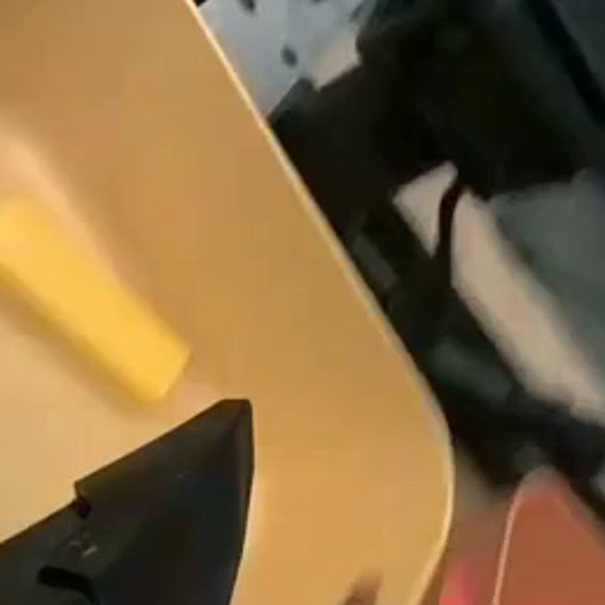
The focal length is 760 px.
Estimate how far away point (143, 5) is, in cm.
21.5
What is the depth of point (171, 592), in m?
0.076
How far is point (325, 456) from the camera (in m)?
0.273
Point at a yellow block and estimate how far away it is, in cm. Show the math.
Position in the image: (75, 300)
Edge pixels: (54, 326), (109, 269)
Size in the image = √((109 − 54)² + (326 − 269)²) = 79 px
Real size ≈ 2.5 cm
Depth = focal length × real size / size in the image = 760 × 2.5 / 79 = 24.1 cm
